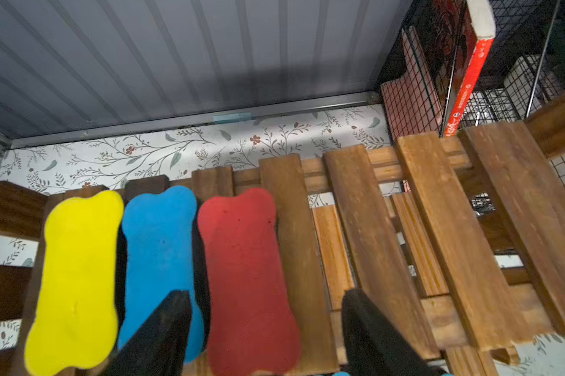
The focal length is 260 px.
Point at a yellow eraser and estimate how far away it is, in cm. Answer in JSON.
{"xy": [73, 332], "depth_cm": 10.7}
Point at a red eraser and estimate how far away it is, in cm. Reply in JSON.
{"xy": [238, 248], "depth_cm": 11.2}
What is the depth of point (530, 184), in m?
0.135
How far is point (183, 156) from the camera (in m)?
0.466
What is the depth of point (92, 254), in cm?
12.0
